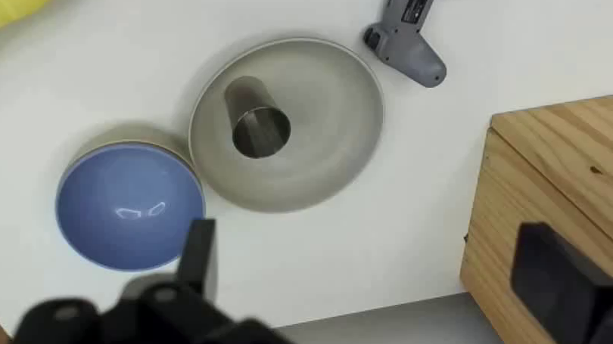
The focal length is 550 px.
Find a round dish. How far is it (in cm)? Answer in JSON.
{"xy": [320, 82], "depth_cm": 62.7}
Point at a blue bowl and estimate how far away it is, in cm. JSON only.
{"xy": [129, 195], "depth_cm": 62.3}
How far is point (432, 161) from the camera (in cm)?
73.3
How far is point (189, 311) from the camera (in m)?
0.110
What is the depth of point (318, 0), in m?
0.578
